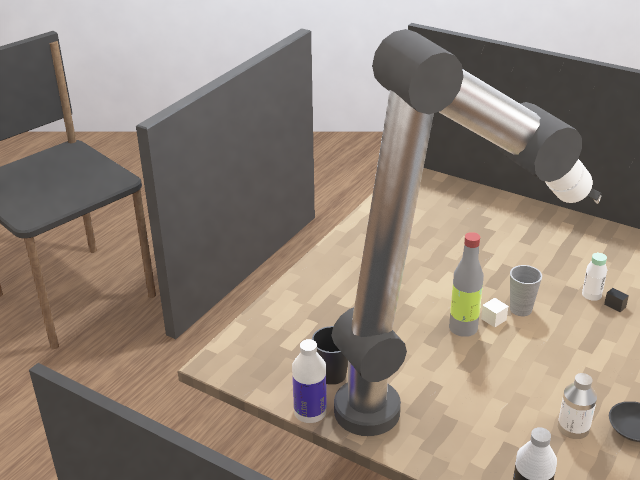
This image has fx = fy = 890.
[request] camera to the cup at (524, 289) distance pls
Give it in m. Tell me briefly.
[reply] 1.86 m from the camera.
[request] camera to the bottle at (577, 407) distance pls
Give it in m. Tell me briefly.
[reply] 1.58 m from the camera.
[request] camera to point (446, 244) distance pls
Give it in m. Tell me briefly.
[reply] 2.13 m from the camera.
[request] camera to point (220, 347) distance pls
Give it in m. Tell me briefly.
[reply] 1.84 m from the camera.
[request] camera to point (633, 125) distance pls
Give it in m. Tell me briefly.
[reply] 2.05 m from the camera.
[request] camera to point (336, 218) distance pls
Give it in m. Tell me briefly.
[reply] 3.49 m from the camera.
[request] Guess how far point (568, 7) is from the lens. Give it in m. Tell me briefly.
[reply] Estimated at 3.74 m.
[request] Work out how far point (552, 102) is from the camera's viewpoint. Give it in m. Tell me briefly.
[reply] About 2.13 m from the camera.
